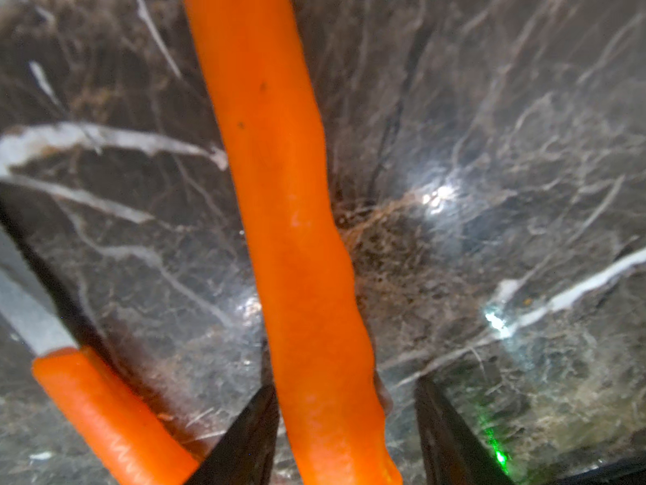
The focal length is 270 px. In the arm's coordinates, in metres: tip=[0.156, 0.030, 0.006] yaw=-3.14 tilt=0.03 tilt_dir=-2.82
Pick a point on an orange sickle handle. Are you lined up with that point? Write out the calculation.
Orange sickle handle: pixel (123, 431)
Where the gripper would land: (350, 399)
Offset right in the picture ≈ -0.071 m
Offset up in the picture ≈ 0.001 m
Picture right, in the arm's axes = (cos(yaw), sin(yaw)) = (cos(-3.14), sin(-3.14)) = (-1.000, -0.002)
Picture up, in the arm's axes = (-sin(yaw), cos(yaw)) = (0.002, -1.000)
Move = offset right * picture right + offset up * picture up = -0.071 * (-1.000, -0.002) + 0.001 * (0.002, -1.000) = (0.071, -0.001) m
Goal = tip + move = (0.156, 0.030) + (0.071, -0.001) = (0.227, 0.029) m
Length of the move = sqrt(0.071^2 + (-0.001)^2) = 0.071 m
Lined up (within 0.02 m)? 0.071 >= 0.02, so no
